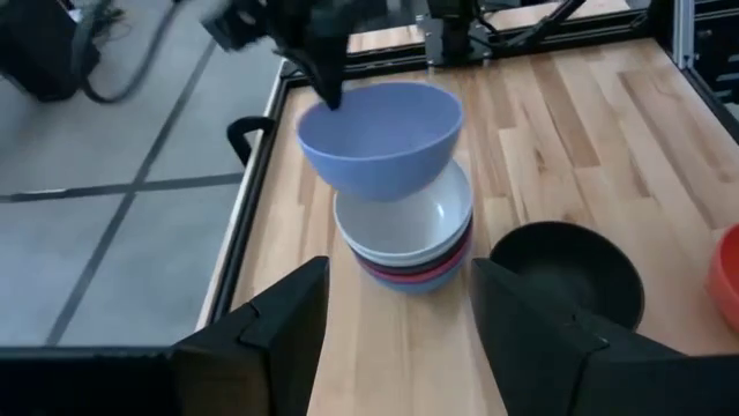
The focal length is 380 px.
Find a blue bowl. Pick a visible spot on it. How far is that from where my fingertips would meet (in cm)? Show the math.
Where the fingertips would meet: pixel (406, 277), depth ≈ 11.0 cm
Blue bowl: pixel (378, 143), depth ≈ 41.1 cm
Ahead = object depth - fingertip depth = 41.1 - 11.0 = 30.1 cm
Right of the fingertips ≈ -0.3 cm
Down from the fingertips ≈ -9.3 cm
Total distance = √(ahead² + right² + down²) = √(30.1² + (-0.3)² + (-9.3)²) = 31.5 cm
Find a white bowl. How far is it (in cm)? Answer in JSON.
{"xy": [401, 231], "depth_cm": 45.5}
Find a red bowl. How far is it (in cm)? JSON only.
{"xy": [719, 276], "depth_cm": 36.4}
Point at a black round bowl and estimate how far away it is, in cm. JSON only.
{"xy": [573, 265], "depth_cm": 43.4}
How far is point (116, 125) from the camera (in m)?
2.609
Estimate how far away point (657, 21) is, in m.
0.683
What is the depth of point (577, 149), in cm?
58.0
